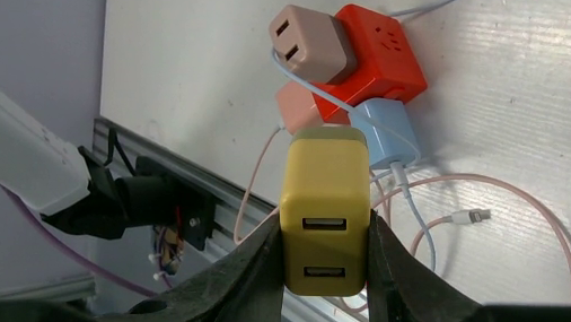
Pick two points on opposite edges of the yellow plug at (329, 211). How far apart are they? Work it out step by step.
Actual size ≈ 2.5 cm
Edges: (280, 211), (369, 211)
Size in pixels = 369 − 280 = 89 px
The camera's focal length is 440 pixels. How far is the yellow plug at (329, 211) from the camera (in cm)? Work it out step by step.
Depth = focal length × actual size / size in pixels = 440 × 2.5 / 89 = 12.4 cm
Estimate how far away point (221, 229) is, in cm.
50.9
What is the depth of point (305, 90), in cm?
33.2
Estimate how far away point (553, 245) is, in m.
0.265
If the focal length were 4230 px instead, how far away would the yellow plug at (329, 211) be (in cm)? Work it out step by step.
Depth = focal length × actual size / size in pixels = 4230 × 2.5 / 89 = 118.8 cm
